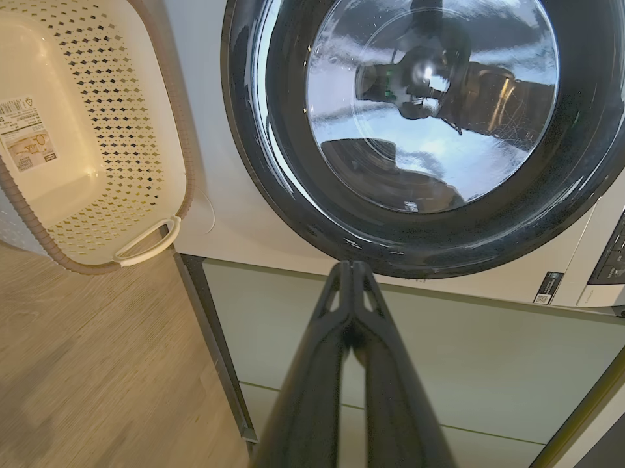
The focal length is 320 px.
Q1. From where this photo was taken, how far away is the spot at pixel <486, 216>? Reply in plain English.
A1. The spot at pixel <486, 216> sits about 40 cm away.

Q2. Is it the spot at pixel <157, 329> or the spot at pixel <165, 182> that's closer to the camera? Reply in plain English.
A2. The closer one is the spot at pixel <165, 182>.

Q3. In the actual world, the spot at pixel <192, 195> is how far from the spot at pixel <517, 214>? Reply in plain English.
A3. Straight line: 46 cm.

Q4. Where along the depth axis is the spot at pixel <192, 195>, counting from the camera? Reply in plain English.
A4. Roughly 50 cm.

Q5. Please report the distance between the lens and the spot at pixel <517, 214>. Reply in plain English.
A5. Around 38 cm.

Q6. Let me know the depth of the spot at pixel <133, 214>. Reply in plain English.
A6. I'd say 48 cm.

